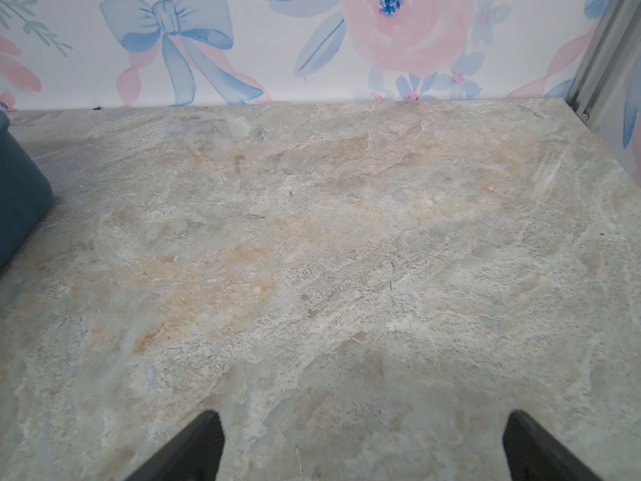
what's the side-to-side gap from the fingers to the dark teal plastic tub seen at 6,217
Measure in inches. Digits only. Positive means left.
10.2

What's the approach-axis offset to the dark teal plastic tub from the fingertips, in inches? Digits only.
5.6

How far up or down in the gripper frame must the TCP shift to be aligned with the dark teal plastic tub, in inches? Digits only. Count down as positive.
-0.5

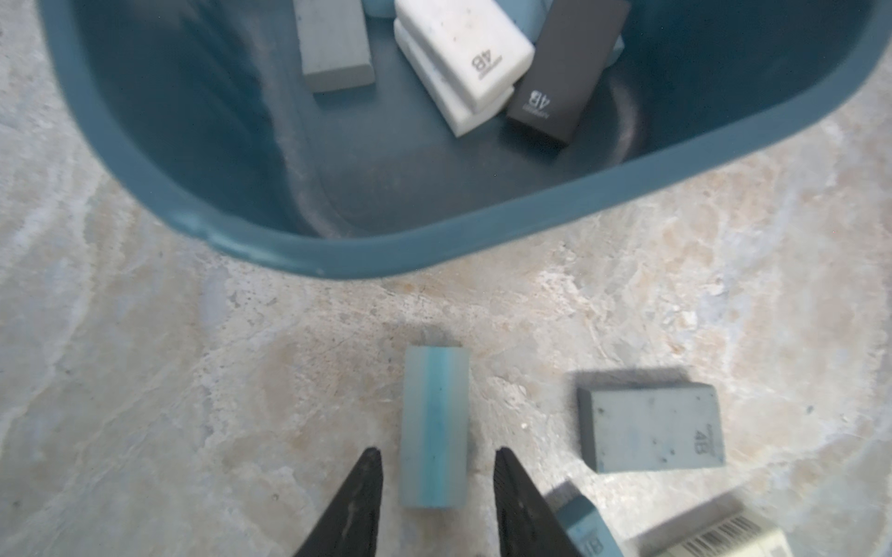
what's the side-to-side gap from the fingers to the plastic storage box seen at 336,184
Measure in inches. Digits only. Use signs: + is left.
1.5

What's the approach-axis offset to the plastic storage box from the fingertips, in inches? Digits only.
2.2

How far up or down in the gripper frame must the TCP shift to be aligned with the light blue eraser seen at 435,381, in inches? Digits only. Count down as positive.
-0.7

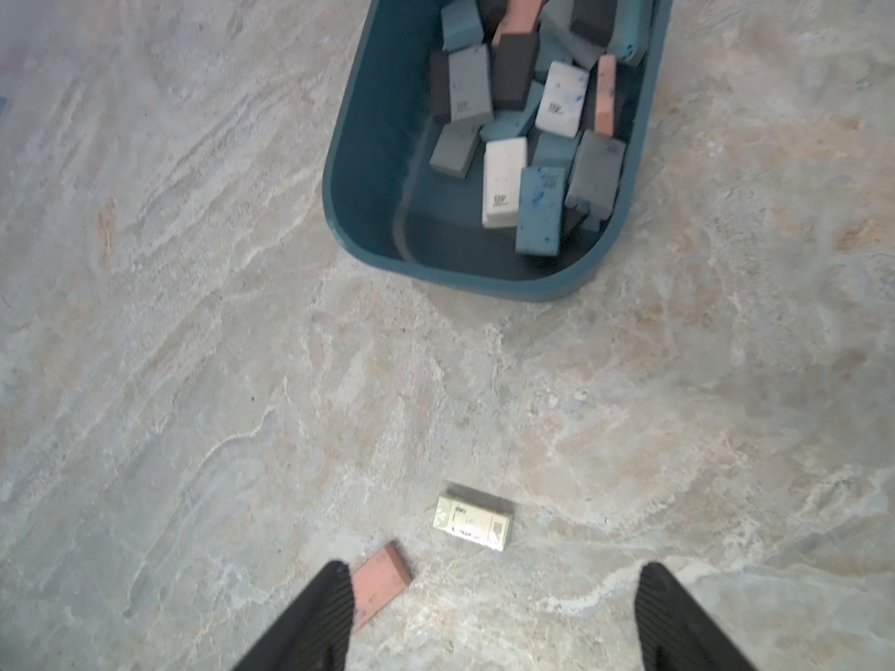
what's the side-to-side gap from the fingers to the white eraser seen at 566,78
Measure in inches. Digits only. Count left as positive.
-1.6

What's the approach-axis offset to the dark teal plastic tub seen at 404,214 from the fingertips, in inches? Digits only.
9.2

How far up or down in the gripper frame must the TCP shift to be aligned with the white eraser seen at 566,78, in inches? Digits only. Count down as positive.
-3.9

